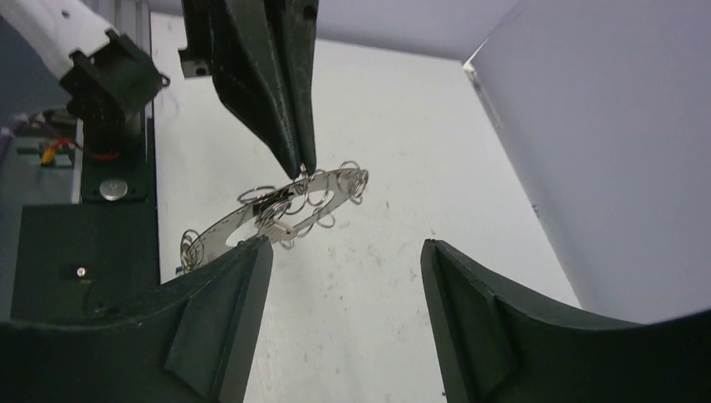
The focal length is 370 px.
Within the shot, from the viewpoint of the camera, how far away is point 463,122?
2.690 ft

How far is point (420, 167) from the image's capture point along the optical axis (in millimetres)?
695

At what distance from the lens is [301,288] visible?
1.612 ft

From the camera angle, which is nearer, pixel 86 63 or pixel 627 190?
pixel 86 63

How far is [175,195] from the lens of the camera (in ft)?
1.590

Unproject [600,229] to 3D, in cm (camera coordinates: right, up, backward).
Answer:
(47.7, -5.5, -69.4)

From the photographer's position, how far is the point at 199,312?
82 mm

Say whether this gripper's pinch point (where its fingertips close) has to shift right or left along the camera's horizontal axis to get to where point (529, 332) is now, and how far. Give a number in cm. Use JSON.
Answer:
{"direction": "right", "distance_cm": 3.4}

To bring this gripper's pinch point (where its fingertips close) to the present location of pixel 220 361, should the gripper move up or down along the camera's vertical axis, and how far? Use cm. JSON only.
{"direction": "down", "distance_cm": 2.4}

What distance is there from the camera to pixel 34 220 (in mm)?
403

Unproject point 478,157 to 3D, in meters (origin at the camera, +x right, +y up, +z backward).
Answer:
(0.270, 0.094, -0.782)

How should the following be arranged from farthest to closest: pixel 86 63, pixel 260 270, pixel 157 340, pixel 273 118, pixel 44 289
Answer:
1. pixel 44 289
2. pixel 86 63
3. pixel 273 118
4. pixel 260 270
5. pixel 157 340

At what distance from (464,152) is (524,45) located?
0.971 feet

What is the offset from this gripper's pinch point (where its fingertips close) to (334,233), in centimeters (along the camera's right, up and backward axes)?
(-2.4, -3.1, -40.3)

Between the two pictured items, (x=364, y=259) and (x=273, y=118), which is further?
(x=364, y=259)

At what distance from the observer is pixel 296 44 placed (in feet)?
0.594

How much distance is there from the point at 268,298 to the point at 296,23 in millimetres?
367

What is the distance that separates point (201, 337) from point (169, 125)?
0.524 metres

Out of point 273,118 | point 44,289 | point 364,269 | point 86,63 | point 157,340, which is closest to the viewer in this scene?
point 157,340

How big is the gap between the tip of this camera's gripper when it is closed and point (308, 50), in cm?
10.3

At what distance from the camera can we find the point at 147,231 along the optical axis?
0.446 meters

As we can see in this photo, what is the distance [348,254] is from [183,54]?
0.384 m

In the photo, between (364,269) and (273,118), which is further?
(364,269)

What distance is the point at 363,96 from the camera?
72.8 centimetres

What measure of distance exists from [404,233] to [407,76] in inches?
15.61

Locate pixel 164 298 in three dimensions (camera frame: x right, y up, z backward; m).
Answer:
(-0.044, -0.023, -0.084)

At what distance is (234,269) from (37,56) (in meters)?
0.595
